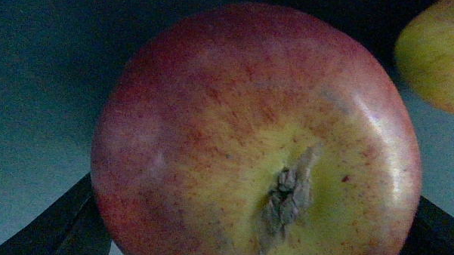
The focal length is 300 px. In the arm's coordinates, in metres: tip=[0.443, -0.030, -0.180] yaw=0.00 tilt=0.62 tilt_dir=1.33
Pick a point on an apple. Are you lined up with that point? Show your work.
Apple: pixel (257, 146)
Going straight down, the gripper lands at: (236, 163)
Error right in the image ~ -0.008 m (measured in the arm's xy plane; from this camera angle, the point appears right of the landing spot)
Error up in the image ~ 0.010 m
Image right, in the arm's axes = (cos(yaw), sin(yaw)) = (cos(0.00), sin(0.00)) = (1.000, 0.000)
Image up, in the arm's axes = (-sin(yaw), cos(yaw)) = (0.000, 1.000)
Move = error right * image right + error up * image up = -0.008 * (1.000, 0.000) + 0.010 * (0.000, 1.000) = (-0.008, 0.010) m
Target = tip + move = (0.443, -0.030) + (-0.008, 0.010) = (0.435, -0.020) m
Length of the move = sqrt((-0.008)**2 + 0.010**2) = 0.013 m
Lined up (within 0.02 m)? 0.013 < 0.02, so yes
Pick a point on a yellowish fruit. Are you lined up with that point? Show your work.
Yellowish fruit: pixel (431, 47)
Going straight down, the gripper lands at: (236, 163)
Error right in the image ~ 0.064 m
Error up in the image ~ 0.040 m
Image right, in the arm's axes = (cos(yaw), sin(yaw)) = (cos(0.00), sin(0.00)) = (1.000, 0.000)
Image up, in the arm's axes = (-sin(yaw), cos(yaw)) = (0.000, 1.000)
Move = error right * image right + error up * image up = 0.064 * (1.000, 0.000) + 0.040 * (0.000, 1.000) = (0.064, 0.040) m
Target = tip + move = (0.443, -0.030) + (0.064, 0.040) = (0.507, 0.010) m
Length of the move = sqrt(0.064**2 + 0.040**2) = 0.075 m
Lined up (within 0.02 m)? 0.075 >= 0.02, so no
